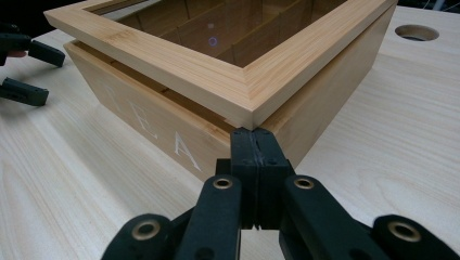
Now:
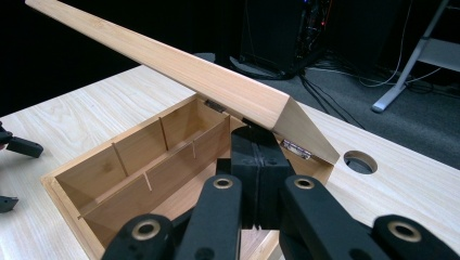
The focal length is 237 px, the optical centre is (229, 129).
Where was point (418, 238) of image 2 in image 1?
on the gripper
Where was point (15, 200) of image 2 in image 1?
[46, 92]
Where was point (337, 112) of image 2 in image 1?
hidden
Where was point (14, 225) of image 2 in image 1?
[49, 115]
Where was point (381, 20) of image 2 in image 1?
out of view
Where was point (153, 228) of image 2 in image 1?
on the gripper
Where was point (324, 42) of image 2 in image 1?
out of view
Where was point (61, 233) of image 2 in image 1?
[95, 117]
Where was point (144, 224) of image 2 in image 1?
on the gripper
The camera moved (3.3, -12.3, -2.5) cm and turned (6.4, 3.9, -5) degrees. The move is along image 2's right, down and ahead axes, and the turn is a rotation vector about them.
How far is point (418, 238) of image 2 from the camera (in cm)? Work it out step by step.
Match in image 1: it moves with the camera, so can't triangulate
Depth by eye ≈ 5.2 cm
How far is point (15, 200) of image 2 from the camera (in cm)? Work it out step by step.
Match in image 1: (46, 92)
Lens distortion: small
Without the rotation = (46, 92) rotated by (-6.4, -3.9, 5) degrees = (25, 100)
Parallax in y = 100 - 200 = -100 px
Pixels from centre = 100 - 129 = -29 px
Depth = (focal length · move down - pixels from centre · move ahead) / parallax = (237 · (-12.3) - (-29) · (-2.5)) / (-100) = (-2915.1 - 72.5) / (-100) = -2987.6 / (-100) = 29.9 cm
